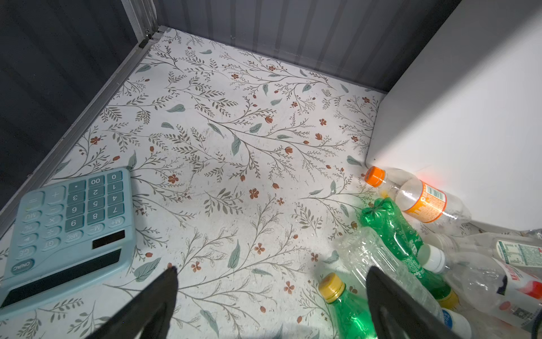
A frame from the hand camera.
* **pre-approach end effector alignment for the yellow-capped green bottle at (351, 306):** right 98 mm, then down 152 mm
* **end effector to the yellow-capped green bottle at (351, 306) axial:** 73 mm
* **fingertip distance (the calculator at (72, 244)):** 261 mm
